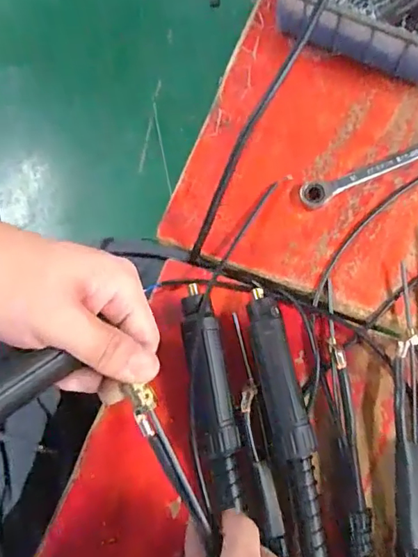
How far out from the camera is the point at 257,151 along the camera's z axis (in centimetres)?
40.1

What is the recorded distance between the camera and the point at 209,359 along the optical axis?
0.338 meters

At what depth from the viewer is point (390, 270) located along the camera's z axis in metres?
0.362

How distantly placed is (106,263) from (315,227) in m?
0.173

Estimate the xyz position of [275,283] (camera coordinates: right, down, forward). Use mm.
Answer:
(54, 5, 371)

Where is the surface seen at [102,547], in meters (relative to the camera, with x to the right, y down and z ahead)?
(-0.071, 0.187, 0.342)

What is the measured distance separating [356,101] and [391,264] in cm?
14.5

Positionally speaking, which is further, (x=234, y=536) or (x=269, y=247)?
(x=269, y=247)

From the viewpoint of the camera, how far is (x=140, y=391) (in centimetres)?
28.6

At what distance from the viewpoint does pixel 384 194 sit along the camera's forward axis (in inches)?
14.81

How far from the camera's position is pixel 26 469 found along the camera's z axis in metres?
0.408

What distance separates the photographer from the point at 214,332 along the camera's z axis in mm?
338

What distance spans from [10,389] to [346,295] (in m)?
0.232

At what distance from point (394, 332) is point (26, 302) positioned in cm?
25.1

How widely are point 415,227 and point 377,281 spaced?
0.185ft

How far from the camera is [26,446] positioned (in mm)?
408

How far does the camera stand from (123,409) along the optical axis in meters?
0.374

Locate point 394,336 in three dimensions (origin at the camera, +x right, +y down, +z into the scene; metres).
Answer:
(0.143, 0.045, 0.349)

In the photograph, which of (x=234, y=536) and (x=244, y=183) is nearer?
(x=234, y=536)

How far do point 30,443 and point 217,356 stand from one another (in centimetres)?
18.3
